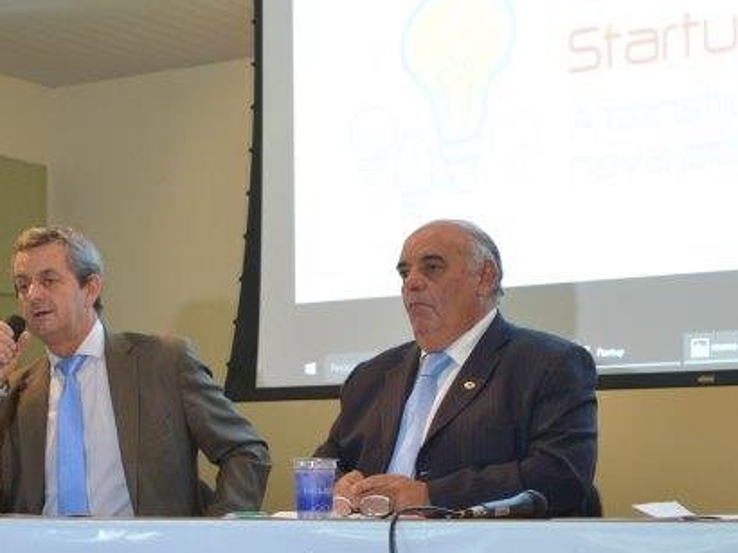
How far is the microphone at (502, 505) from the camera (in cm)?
289.5
